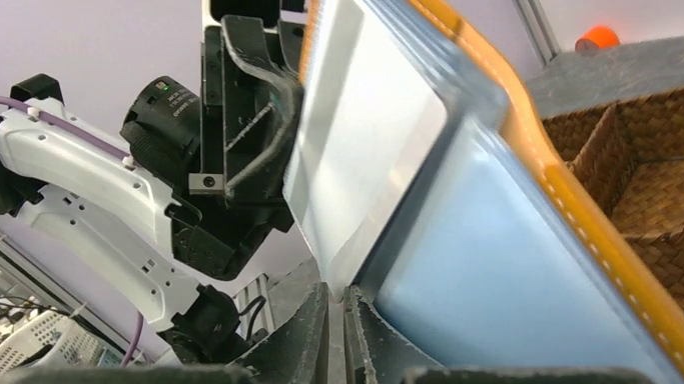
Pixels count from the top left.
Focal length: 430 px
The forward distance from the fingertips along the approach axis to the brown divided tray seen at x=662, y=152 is 25 cm.
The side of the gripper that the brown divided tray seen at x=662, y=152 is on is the right.
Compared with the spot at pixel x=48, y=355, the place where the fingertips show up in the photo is higher.
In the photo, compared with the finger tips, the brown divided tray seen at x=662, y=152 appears higher.
